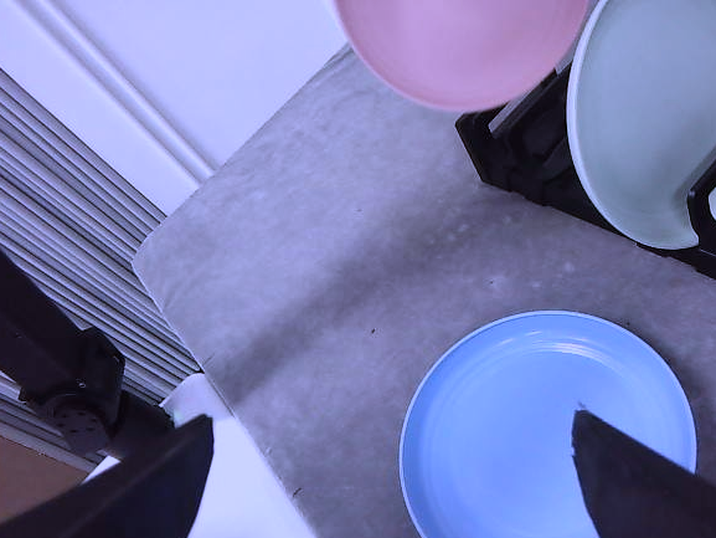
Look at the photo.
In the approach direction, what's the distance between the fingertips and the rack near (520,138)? 42.1 cm
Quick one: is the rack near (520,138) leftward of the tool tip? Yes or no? no
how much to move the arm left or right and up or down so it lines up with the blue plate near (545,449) right by 10.5 cm and down by 16.7 cm
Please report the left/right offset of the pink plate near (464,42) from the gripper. right by 4.9 cm
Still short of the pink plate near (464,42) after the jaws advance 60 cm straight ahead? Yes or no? no
